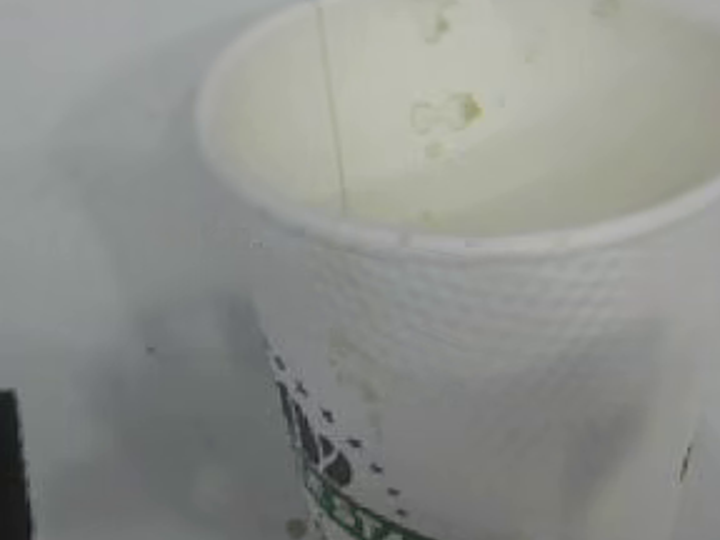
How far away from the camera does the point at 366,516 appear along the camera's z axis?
0.187 metres

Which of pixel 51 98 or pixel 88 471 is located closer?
pixel 51 98

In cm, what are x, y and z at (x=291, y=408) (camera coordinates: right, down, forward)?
(-1.0, 2.0, 18.9)

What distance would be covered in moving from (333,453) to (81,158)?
0.330 feet

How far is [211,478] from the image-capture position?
12.23 inches

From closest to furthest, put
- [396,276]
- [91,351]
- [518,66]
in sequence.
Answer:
[396,276]
[518,66]
[91,351]

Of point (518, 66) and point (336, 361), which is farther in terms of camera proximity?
point (518, 66)

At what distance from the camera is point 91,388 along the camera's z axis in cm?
28.8

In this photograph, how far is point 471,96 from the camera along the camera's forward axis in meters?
0.221

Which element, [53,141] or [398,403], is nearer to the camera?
[398,403]

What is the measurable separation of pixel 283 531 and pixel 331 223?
0.581 feet

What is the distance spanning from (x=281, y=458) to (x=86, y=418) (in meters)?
0.044

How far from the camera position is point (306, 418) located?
18.4 centimetres

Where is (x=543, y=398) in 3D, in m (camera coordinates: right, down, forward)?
(0.023, 0.016, 0.161)

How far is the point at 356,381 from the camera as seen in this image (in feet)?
0.549

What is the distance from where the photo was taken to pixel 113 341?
27.8 centimetres

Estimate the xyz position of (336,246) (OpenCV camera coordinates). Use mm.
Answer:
(-3, -3, 150)

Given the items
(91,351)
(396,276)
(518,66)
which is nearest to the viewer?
(396,276)

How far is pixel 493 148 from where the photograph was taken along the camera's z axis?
0.223 metres

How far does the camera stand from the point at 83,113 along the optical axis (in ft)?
0.825

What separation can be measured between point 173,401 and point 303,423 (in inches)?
4.13

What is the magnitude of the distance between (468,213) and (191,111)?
57 mm

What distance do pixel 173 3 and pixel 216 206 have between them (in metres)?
0.040
